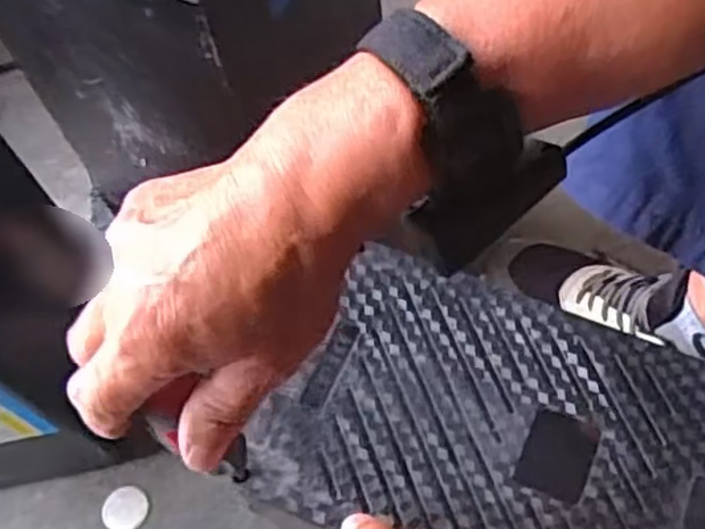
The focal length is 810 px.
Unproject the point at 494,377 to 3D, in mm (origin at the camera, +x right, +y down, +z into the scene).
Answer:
(85, 67, 480)

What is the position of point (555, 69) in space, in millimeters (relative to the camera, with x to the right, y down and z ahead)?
(72, -69, 287)

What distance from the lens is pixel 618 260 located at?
0.639 metres

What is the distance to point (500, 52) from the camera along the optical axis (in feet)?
0.927

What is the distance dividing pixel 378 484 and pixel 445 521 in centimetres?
4.3

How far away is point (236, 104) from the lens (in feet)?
1.658

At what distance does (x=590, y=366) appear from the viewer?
1.566 feet

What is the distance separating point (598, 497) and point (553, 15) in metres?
0.277

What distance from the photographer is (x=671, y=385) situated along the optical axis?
1.535 ft

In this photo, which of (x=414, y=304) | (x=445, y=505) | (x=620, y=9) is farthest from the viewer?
(x=414, y=304)

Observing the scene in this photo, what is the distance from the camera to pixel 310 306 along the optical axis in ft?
0.993

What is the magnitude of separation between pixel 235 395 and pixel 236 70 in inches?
9.15

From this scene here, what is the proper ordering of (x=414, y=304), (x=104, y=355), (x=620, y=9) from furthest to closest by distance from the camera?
(x=414, y=304)
(x=104, y=355)
(x=620, y=9)

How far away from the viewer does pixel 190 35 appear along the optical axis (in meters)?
0.461

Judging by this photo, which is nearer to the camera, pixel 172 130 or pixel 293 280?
pixel 293 280

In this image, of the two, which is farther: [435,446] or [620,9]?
[435,446]

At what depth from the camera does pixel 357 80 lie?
0.292 meters

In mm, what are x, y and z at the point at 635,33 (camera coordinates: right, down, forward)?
(99, -80, 281)

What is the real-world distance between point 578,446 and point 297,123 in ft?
0.877

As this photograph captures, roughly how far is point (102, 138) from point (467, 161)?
0.408 m

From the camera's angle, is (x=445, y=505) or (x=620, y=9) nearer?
(x=620, y=9)

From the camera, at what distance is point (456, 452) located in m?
0.462
